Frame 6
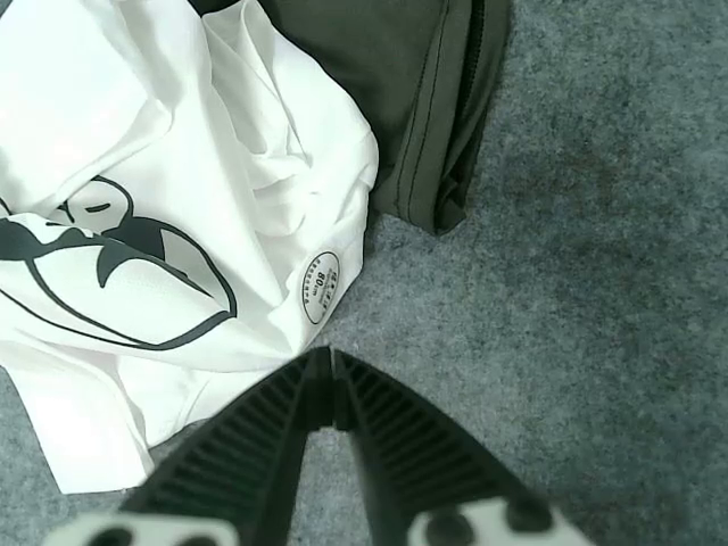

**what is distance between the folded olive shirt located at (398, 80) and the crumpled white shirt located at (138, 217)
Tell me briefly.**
~14.0 centimeters

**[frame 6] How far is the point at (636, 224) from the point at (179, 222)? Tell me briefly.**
Around 21.7 centimeters.

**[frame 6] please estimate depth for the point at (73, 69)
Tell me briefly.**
Roughly 19.7 centimeters.

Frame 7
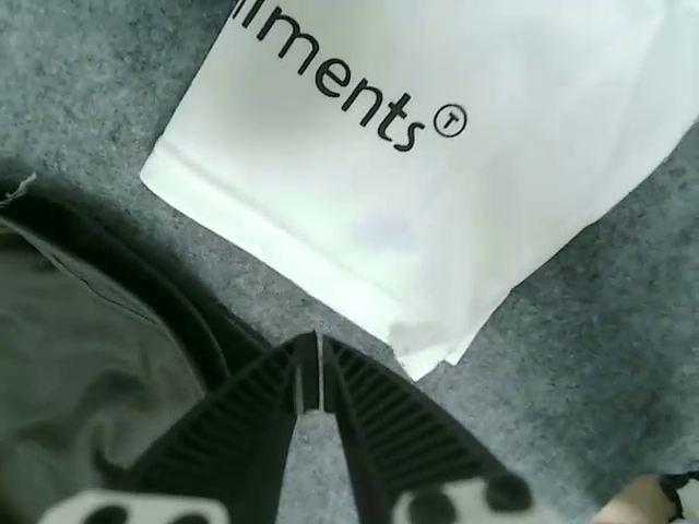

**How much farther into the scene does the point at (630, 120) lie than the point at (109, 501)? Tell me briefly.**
Something like 10.8 centimeters.

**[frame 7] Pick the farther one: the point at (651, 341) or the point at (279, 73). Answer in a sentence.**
It would be the point at (651, 341).

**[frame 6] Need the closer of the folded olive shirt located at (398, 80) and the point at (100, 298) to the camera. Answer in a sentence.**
The point at (100, 298) is nearer.

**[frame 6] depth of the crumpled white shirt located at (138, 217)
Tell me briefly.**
Somewhere near 23.0 centimeters.

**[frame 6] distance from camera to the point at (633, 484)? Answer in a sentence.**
I'd say 25.2 centimeters.

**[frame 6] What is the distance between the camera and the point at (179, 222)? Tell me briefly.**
Around 23.1 centimeters.

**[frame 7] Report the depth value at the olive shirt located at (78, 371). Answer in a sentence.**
It's 21.4 centimeters away.

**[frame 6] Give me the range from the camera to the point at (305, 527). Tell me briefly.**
Around 26.7 centimeters.

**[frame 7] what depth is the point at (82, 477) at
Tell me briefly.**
Looks like 21.5 centimeters.

